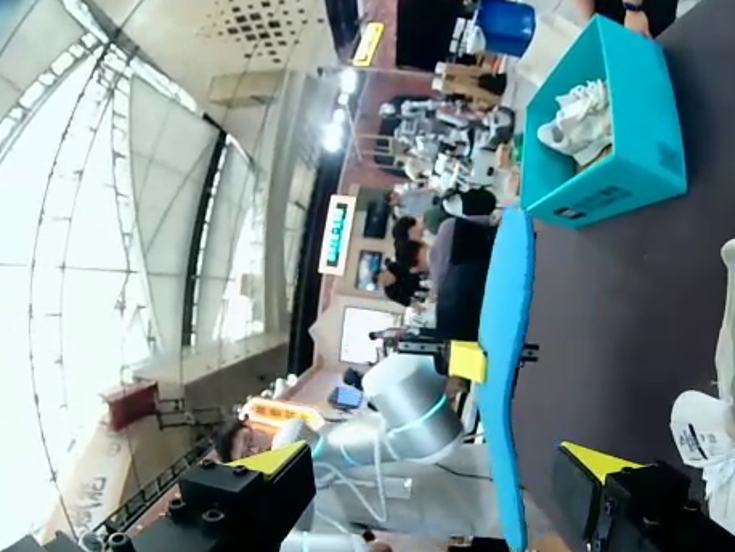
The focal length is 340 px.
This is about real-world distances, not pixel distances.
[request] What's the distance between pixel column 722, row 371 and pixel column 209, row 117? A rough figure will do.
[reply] Best guess: 7.14 m.
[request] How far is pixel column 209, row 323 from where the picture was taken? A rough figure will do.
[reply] Somewhere near 6.23 m.
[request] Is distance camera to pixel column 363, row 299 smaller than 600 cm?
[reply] Nope
